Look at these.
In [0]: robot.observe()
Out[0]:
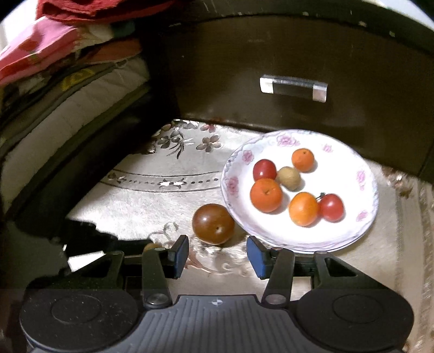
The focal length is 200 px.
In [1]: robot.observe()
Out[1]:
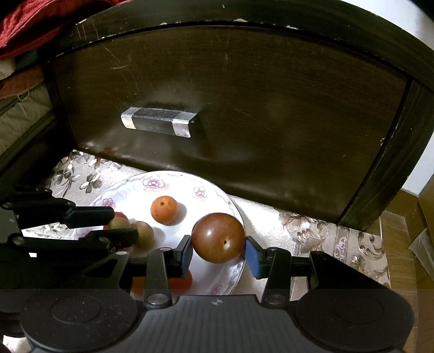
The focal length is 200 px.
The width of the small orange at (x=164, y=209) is 3.0 cm.
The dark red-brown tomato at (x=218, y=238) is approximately 3.6 cm in width.
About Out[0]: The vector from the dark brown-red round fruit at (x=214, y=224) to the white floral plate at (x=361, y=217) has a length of 15.0 cm.
